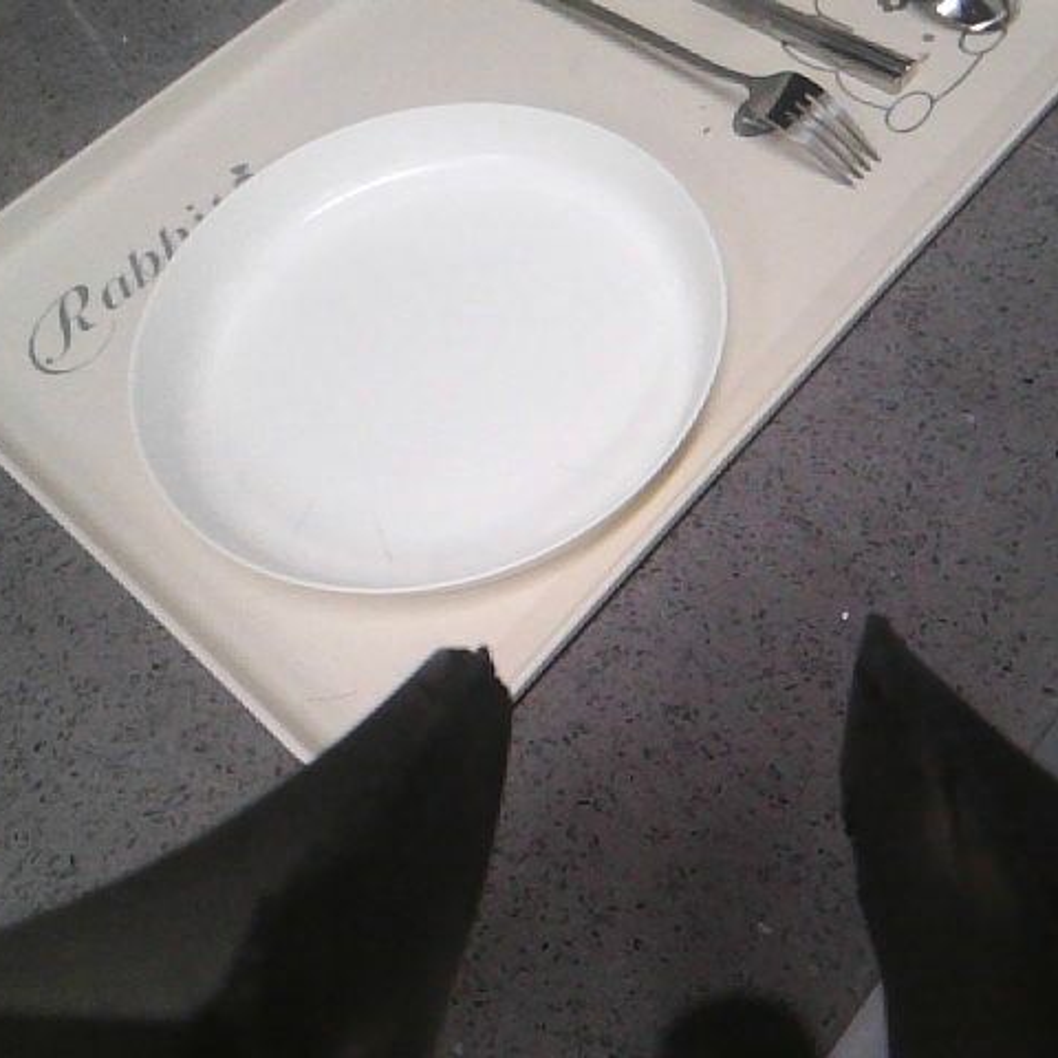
The tray at (65, 265) and the fork at (790, 104) are 0.261 m apart.
The span of the white plate at (437, 340) from edge to edge is 0.183 m.
